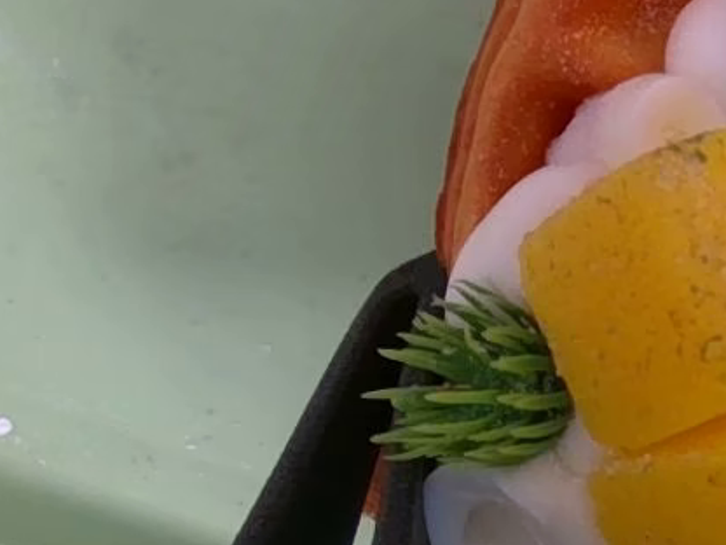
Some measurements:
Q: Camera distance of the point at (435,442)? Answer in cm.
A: 9.7 cm
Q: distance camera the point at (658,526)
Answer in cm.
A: 8.4 cm
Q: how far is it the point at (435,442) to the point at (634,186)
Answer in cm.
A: 2.8 cm
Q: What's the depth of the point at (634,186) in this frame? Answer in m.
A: 0.086 m
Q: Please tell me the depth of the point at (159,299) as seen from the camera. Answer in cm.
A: 16.4 cm
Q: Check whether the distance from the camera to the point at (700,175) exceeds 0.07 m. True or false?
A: true
